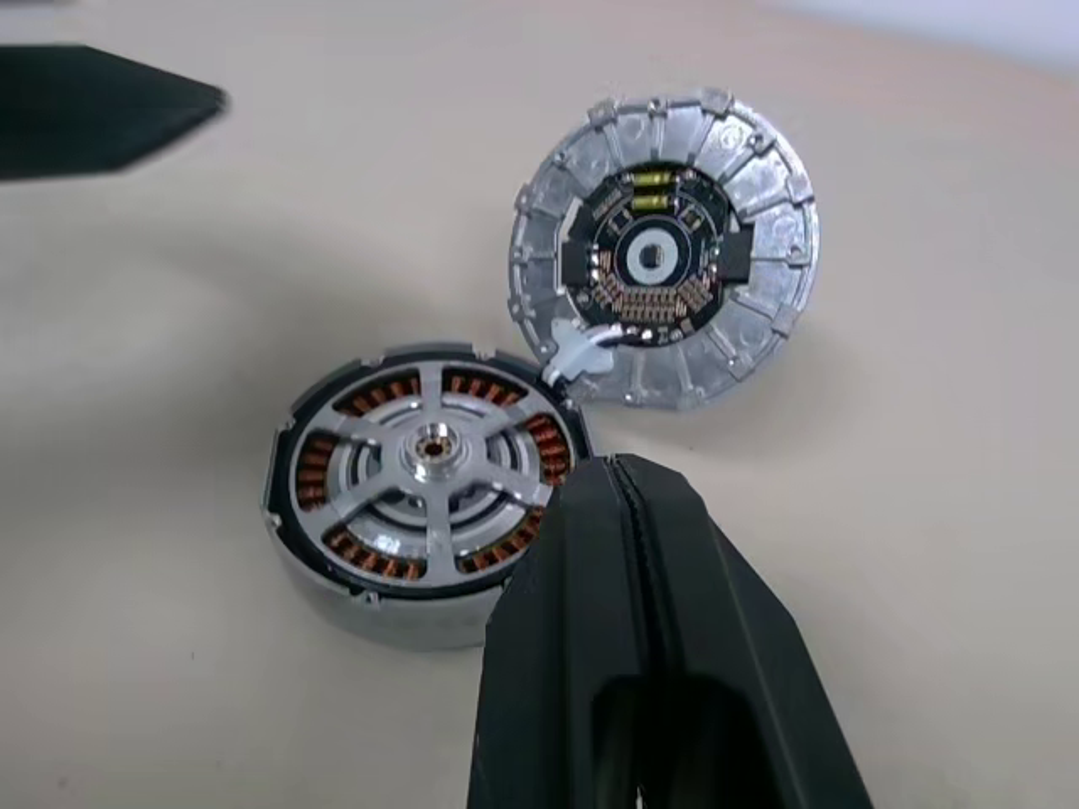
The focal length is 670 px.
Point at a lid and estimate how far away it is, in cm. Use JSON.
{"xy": [665, 248], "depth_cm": 19.8}
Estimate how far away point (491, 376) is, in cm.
21.5
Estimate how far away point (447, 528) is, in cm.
17.5
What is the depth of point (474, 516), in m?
0.18
